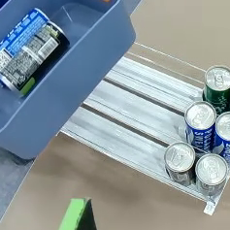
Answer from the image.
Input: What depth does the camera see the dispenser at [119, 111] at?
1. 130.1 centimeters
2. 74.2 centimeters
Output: 2
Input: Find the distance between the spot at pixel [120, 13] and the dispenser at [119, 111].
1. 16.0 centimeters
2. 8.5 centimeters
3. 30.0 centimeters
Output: 3
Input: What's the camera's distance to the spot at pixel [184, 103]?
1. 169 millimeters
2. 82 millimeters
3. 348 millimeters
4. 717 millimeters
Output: 4
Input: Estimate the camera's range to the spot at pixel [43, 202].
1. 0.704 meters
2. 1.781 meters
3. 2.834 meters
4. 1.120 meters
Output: 1
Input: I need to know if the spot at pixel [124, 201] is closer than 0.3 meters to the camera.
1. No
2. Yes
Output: 1
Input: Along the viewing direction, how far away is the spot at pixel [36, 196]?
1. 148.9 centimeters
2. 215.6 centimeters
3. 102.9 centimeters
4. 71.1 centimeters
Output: 4
